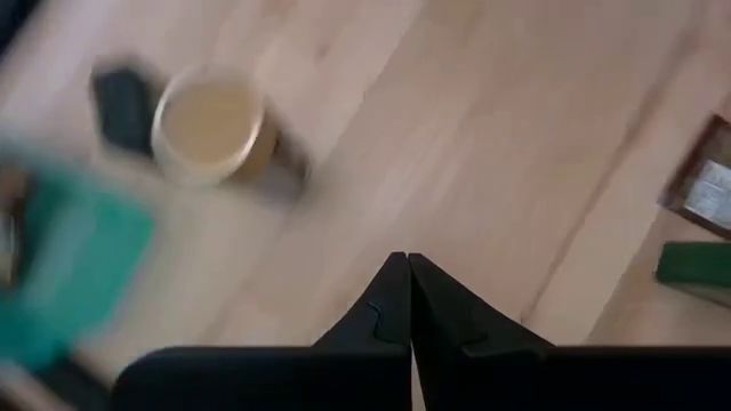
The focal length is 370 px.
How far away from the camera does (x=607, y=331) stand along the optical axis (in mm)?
264

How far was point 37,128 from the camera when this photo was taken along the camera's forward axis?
1.027 ft

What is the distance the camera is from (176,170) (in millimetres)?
187

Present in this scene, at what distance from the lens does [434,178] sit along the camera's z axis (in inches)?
11.16

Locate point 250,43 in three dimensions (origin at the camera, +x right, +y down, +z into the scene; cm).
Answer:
(-9.8, -13.7, 30.5)

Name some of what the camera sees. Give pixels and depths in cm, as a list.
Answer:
- tan cylinder (211, 126): 19.2 cm

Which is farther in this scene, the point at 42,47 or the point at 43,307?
the point at 42,47

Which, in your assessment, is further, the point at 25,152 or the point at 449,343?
the point at 25,152

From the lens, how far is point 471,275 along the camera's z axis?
0.901 ft

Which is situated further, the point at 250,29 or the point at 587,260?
the point at 250,29

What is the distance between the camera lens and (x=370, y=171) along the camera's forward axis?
0.288 metres

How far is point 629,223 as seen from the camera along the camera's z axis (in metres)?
0.269

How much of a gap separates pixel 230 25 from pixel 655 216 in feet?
1.198

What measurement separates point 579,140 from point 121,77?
316 millimetres

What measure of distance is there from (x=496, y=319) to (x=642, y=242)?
0.269m

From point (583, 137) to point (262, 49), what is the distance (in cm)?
26.3

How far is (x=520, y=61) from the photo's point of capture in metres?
0.287

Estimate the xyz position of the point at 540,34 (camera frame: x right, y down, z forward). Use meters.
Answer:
(0.135, -0.136, 0.287)
